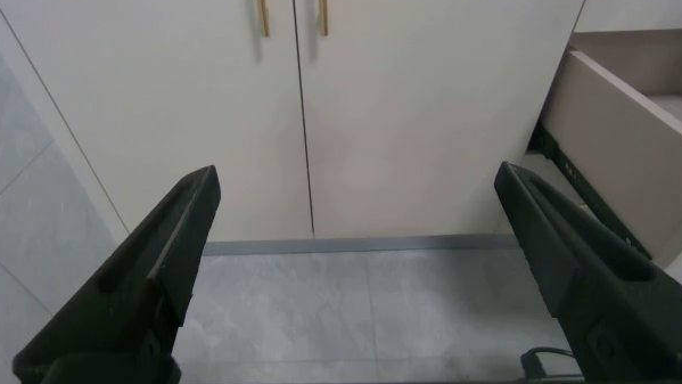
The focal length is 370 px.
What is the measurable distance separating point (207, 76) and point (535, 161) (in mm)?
623

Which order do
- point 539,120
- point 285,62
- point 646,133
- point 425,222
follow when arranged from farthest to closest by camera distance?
point 425,222 → point 539,120 → point 285,62 → point 646,133

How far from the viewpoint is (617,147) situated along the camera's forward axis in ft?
1.681

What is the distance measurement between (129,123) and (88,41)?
0.140 metres

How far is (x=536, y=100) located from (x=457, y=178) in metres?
0.202

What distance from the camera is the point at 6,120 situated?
0.528 metres

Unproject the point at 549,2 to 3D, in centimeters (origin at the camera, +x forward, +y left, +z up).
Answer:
(53.5, -30.5, 27.7)

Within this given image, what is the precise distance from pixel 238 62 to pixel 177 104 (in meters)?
0.132

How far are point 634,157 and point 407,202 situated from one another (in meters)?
0.402

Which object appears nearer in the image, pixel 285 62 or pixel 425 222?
pixel 285 62

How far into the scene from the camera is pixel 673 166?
0.433 meters

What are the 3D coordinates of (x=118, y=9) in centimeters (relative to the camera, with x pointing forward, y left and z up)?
(50.0, 31.1, 25.5)

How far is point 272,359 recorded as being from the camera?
77.0cm

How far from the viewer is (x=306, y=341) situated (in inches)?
31.48

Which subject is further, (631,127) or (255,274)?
(255,274)

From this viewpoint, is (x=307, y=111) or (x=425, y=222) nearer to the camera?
(x=307, y=111)

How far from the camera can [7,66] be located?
20.86 inches

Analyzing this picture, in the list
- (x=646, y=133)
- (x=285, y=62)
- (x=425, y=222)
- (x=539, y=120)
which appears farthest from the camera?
(x=425, y=222)

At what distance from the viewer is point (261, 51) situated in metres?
0.557

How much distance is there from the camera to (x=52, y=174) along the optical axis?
2.021 ft

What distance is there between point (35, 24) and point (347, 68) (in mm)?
454

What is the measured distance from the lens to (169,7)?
50.3 centimetres

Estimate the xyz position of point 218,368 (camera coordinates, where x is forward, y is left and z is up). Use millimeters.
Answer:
(752, 256, -368)
